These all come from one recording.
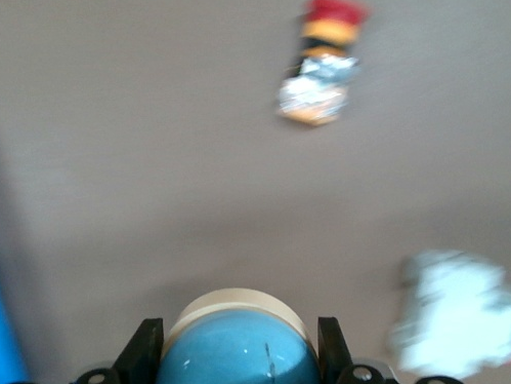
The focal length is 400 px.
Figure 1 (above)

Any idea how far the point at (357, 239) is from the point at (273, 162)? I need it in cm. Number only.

8.5

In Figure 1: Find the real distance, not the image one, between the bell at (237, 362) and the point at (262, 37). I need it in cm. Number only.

22.6

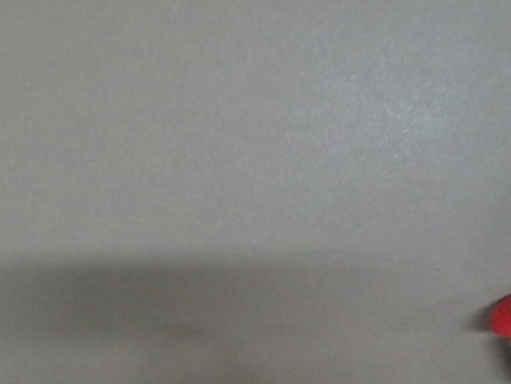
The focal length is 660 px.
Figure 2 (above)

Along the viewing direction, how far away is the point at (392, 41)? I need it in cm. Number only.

25.3

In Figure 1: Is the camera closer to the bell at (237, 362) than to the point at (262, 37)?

Yes

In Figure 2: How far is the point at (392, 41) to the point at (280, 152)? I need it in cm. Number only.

6.0

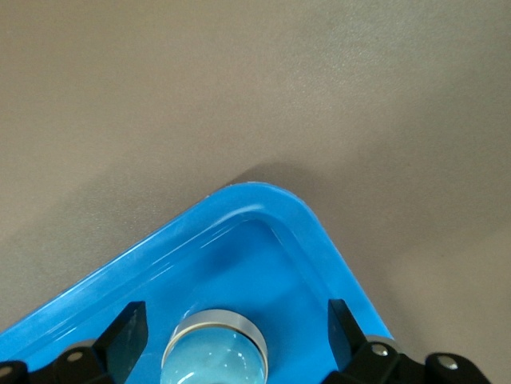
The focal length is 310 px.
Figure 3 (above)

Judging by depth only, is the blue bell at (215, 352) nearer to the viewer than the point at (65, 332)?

Yes

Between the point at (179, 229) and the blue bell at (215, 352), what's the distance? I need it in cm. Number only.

6.7

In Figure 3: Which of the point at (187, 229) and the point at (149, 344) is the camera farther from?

point at (149, 344)

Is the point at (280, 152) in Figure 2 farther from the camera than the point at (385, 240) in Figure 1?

No

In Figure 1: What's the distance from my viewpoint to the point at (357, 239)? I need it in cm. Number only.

29.5

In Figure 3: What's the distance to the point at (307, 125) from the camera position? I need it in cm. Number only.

17.6

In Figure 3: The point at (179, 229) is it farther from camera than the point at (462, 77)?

No

